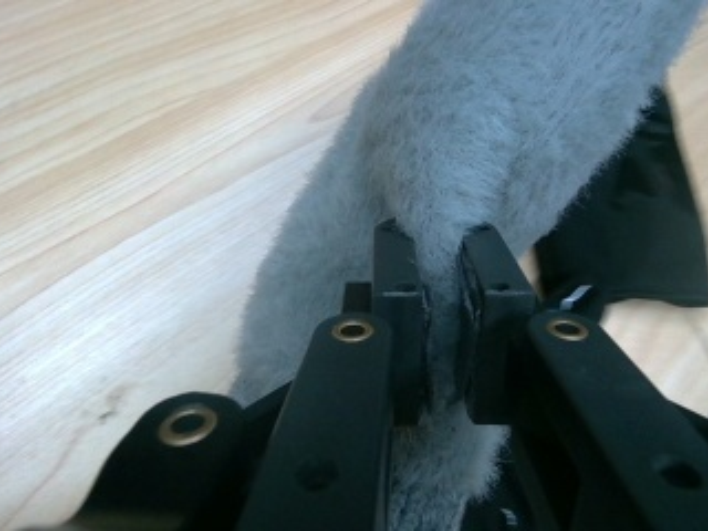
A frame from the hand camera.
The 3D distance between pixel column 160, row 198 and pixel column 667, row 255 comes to 242 mm.
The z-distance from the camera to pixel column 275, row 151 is 236 mm.
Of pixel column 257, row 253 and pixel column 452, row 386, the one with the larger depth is pixel column 257, row 253.
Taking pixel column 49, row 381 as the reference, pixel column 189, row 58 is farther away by 60 mm.
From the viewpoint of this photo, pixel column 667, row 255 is 225 mm away.
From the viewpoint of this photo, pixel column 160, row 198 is 221 mm away.
